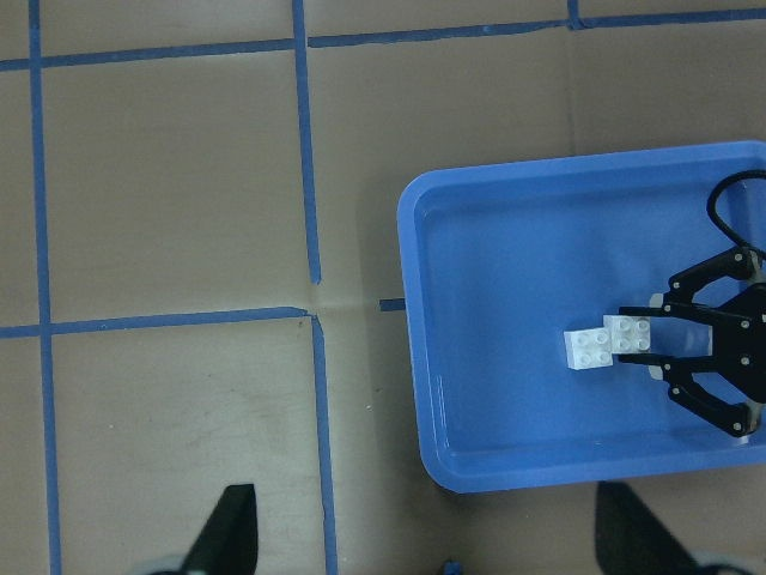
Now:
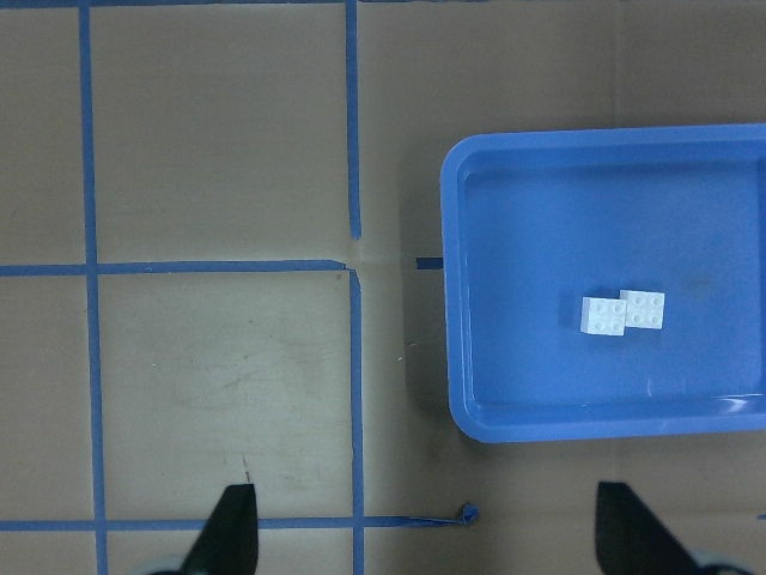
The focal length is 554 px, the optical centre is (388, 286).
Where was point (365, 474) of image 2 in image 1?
[338, 535]
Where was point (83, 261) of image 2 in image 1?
[36, 322]
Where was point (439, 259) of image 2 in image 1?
[402, 299]
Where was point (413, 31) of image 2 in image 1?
[364, 71]
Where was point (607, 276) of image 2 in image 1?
[586, 305]
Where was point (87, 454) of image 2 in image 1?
[44, 526]
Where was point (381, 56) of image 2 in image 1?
[332, 98]
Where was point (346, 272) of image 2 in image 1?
[308, 318]
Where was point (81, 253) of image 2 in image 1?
[35, 313]
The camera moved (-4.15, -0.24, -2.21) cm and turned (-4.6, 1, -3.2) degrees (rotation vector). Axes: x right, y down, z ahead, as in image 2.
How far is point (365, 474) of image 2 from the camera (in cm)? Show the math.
Match in image 1: (338, 535)
Lens distortion: small
Corrected for the turn = (338, 535) rotated by (4.6, -1, 3.2) degrees = (318, 480)
Disparity in x = 318 - 365 = -47 px
Pixels from centre = 318 - 388 = -70 px
Depth = (focal length * move right - pixels from centre * move ahead) / disparity = (554 * (-4.15) - (-70) * (-2.21)) / (-47) = (-2299.1 - 154.7) / (-47) = -2453.8 / (-47) = 52.2 cm
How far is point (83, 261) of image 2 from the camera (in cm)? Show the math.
Match in image 1: (36, 322)
Lens distortion: small
Corrected for the turn = (36, 322) rotated by (4.6, -1, 3.2) degrees = (22, 257)
Disparity in x = 22 - 83 = -61 px
Pixels from centre = 22 - 388 = -366 px
Depth = (focal length * move right - pixels from centre * move ahead) / disparity = (554 * (-4.15) - (-366) * (-2.21)) / (-61) = (-2299.1 - 808.86) / (-61) = -3107.96 / (-61) = 51.0 cm
